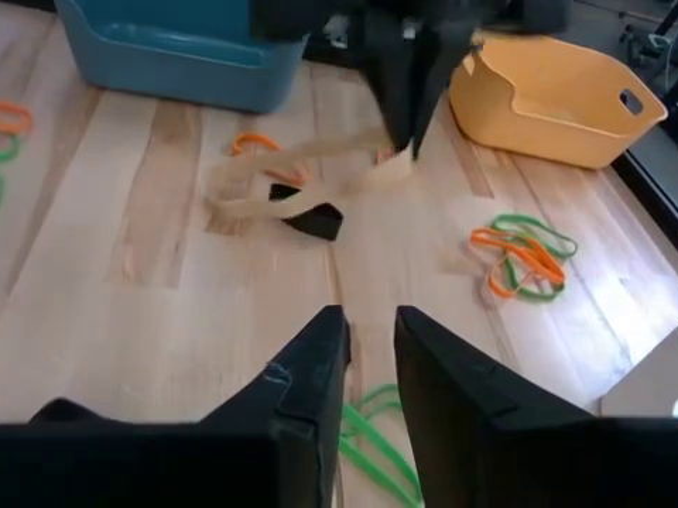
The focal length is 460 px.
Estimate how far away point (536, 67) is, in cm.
53.7
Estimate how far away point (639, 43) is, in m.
3.483
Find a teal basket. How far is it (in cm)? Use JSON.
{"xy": [184, 35], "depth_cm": 47.4}
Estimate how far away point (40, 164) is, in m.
0.318
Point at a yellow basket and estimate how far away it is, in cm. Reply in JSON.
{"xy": [551, 103], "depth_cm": 55.9}
